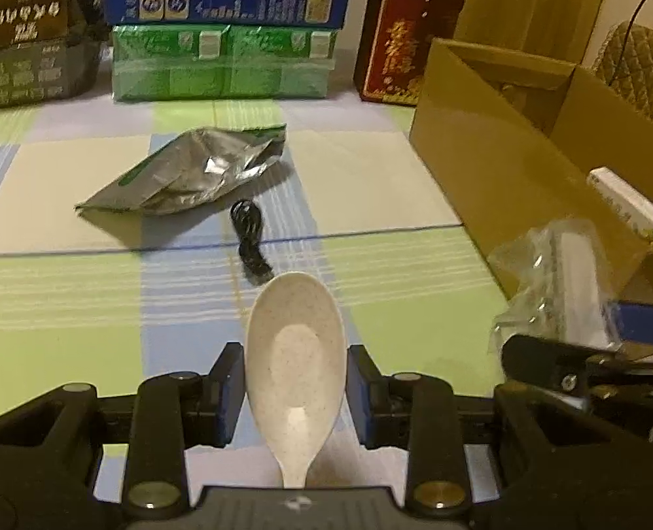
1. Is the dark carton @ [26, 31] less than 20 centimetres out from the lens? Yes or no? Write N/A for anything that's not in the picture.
no
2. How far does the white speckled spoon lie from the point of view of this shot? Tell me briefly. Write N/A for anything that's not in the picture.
15.9 centimetres from the camera.
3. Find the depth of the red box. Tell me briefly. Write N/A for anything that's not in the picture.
About 53.7 centimetres from the camera.
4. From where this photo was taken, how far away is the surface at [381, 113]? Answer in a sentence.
The surface at [381, 113] sits about 58.4 centimetres away.
